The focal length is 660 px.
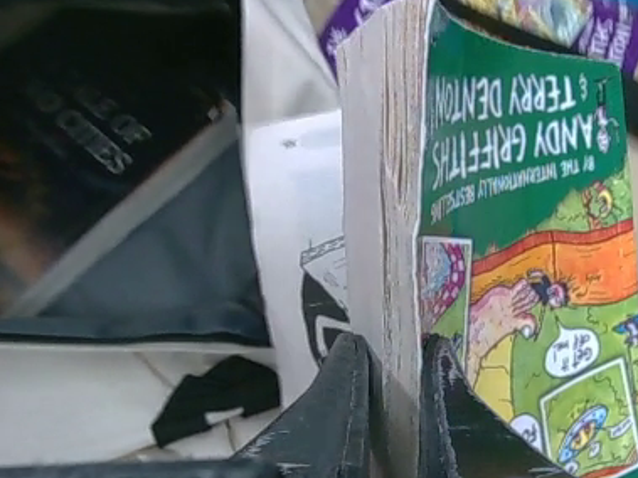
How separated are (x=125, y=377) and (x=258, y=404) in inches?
2.62

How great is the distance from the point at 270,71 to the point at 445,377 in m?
0.259

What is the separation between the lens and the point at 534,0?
1.408 ft

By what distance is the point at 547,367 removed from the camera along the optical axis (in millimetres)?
194

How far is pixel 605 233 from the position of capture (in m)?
0.214

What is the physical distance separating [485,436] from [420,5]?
0.078 m

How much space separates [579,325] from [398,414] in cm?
10.6

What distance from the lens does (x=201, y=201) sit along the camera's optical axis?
0.409 m

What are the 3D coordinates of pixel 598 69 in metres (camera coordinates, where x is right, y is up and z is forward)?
(0.092, 0.056, 0.210)

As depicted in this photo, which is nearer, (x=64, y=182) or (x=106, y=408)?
(x=106, y=408)

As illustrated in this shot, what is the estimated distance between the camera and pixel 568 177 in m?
0.203

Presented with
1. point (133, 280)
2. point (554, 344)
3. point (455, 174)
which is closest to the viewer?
point (455, 174)

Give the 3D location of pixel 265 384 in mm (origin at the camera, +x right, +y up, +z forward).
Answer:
(-27, -74, 339)

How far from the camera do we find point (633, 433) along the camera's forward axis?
211 mm

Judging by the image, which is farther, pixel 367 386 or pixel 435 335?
pixel 435 335

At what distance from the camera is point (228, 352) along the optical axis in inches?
12.69

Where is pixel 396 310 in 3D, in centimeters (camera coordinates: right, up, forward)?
(1.5, -1.4, 12.6)

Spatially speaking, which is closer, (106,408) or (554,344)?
(554,344)

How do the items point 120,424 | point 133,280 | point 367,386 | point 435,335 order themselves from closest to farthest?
point 367,386, point 435,335, point 120,424, point 133,280

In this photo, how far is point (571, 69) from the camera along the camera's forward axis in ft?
0.657

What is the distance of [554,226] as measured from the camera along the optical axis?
0.200 metres

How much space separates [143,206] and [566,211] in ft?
0.872

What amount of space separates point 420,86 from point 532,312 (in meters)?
0.096
